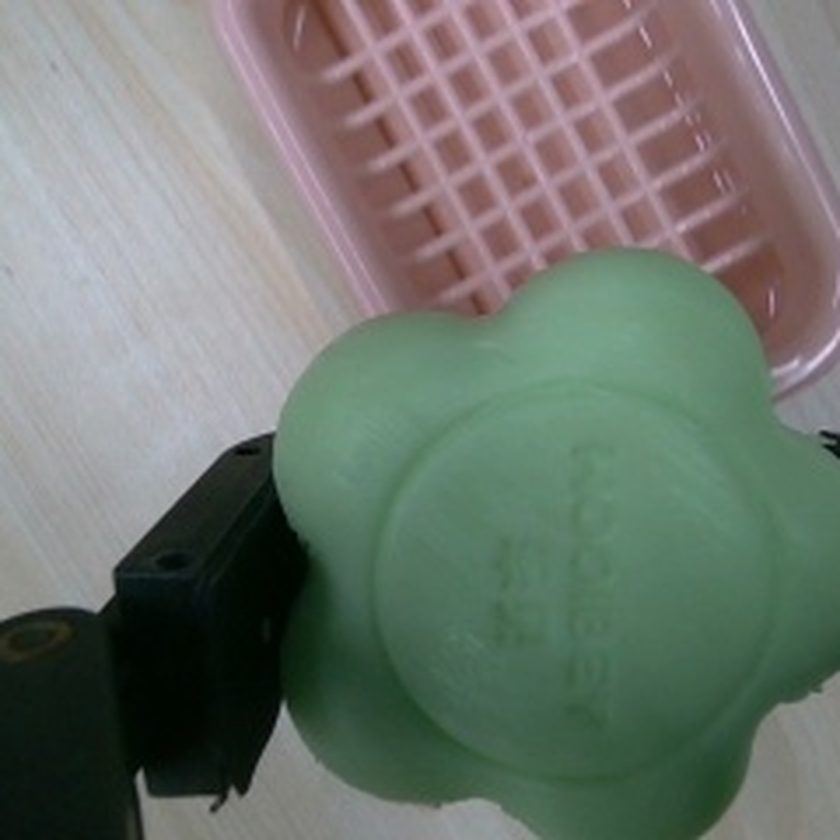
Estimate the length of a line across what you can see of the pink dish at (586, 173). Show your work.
Physical span ≈ 9.4 cm
Edge pixels: (306, 197), (838, 197)
Span in pixels = 838 − 306 = 532 px
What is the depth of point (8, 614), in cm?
17.7
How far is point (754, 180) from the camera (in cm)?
14.2
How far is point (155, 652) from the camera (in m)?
0.07
